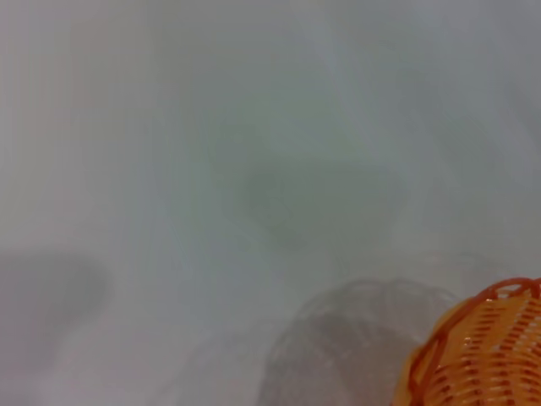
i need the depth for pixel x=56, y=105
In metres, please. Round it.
Somewhere near 0.23 metres.
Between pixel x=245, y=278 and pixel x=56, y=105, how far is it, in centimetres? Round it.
Around 11 centimetres, point to point.
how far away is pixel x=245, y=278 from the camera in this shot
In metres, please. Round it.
0.23 metres or so.
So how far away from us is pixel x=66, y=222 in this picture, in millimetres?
The camera is 212 millimetres from pixel x=66, y=222.
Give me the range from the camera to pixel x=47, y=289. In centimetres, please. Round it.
20 centimetres or so.
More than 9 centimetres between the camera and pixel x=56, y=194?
yes
